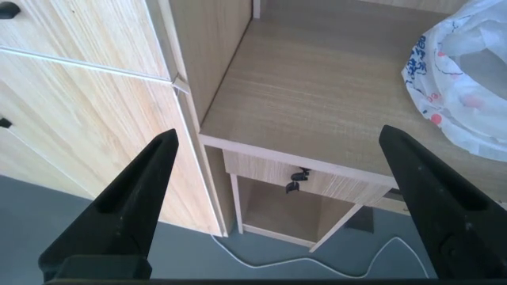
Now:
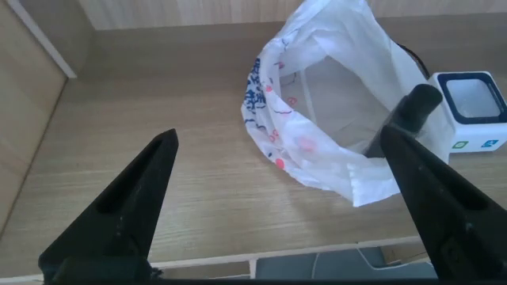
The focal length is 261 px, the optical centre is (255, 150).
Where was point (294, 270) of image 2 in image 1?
[351, 258]
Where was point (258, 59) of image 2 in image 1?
[423, 36]
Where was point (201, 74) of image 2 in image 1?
[361, 39]
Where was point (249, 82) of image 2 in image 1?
[413, 52]
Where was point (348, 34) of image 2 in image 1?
out of view
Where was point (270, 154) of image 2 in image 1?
[425, 111]
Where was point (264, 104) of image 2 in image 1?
[425, 71]
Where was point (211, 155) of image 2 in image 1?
[369, 100]
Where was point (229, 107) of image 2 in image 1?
[385, 70]
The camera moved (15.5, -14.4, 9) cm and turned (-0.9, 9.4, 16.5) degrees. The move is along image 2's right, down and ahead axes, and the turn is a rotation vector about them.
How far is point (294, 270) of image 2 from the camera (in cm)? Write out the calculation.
Match in image 1: (351, 258)
Lens distortion: small
With the camera's turn undone = (351, 258) rotated by (0.9, -9.4, -16.5) degrees = (329, 224)
Disparity in y = 224 - 270 = -46 px
Pixels from centre = 224 - 150 = 74 px
Depth = (focal length · move down - pixels from centre · move ahead) / disparity = (261 · (-14.4) - 74 · 9) / (-46) = (-3758.4 - 666) / (-46) = -4424.4 / (-46) = 96.2 cm
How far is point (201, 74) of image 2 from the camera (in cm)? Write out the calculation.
Match in image 1: (361, 39)
Lens distortion: small
With the camera's turn undone = (361, 39) rotated by (0.9, -9.4, -16.5) degrees = (280, 20)
Disparity in x = 280 - 201 = 79 px
Pixels from centre = 280 - 255 = 25 px
Depth = (focal length · move right - pixels from centre · move ahead) / disparity = (261 · 15.5 - 25 · 9) / 79 = (4045.5 - 225) / 79 = 3820.5 / 79 = 48.4 cm
